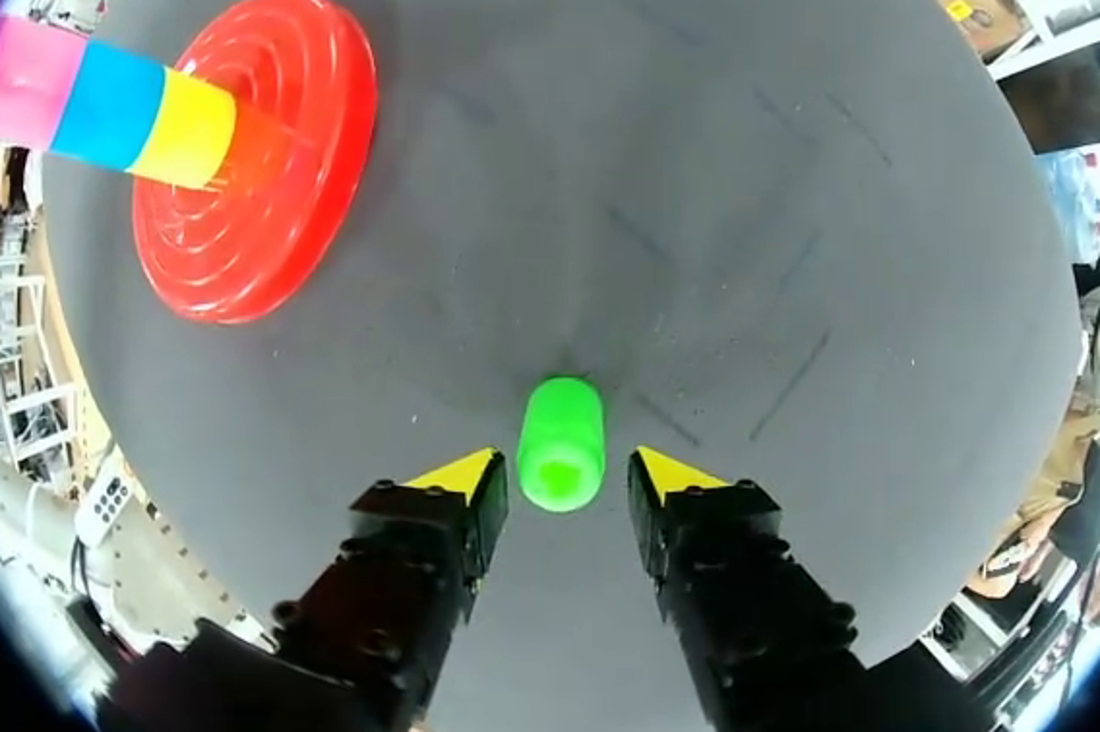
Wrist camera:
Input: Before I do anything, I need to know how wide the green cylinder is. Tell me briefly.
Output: Something like 2.3 cm.
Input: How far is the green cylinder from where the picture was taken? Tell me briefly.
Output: Around 10.3 cm.
